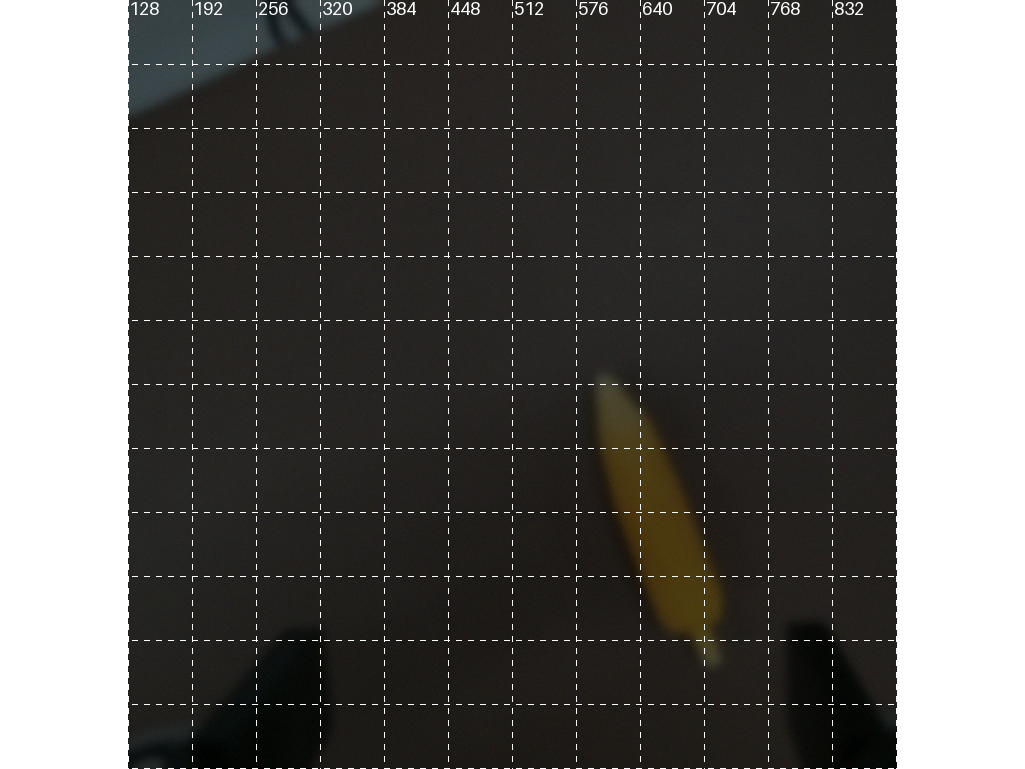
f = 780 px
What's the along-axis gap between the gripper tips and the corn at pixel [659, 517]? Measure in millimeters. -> 337
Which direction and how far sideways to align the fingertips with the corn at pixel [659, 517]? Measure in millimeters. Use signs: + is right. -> 45
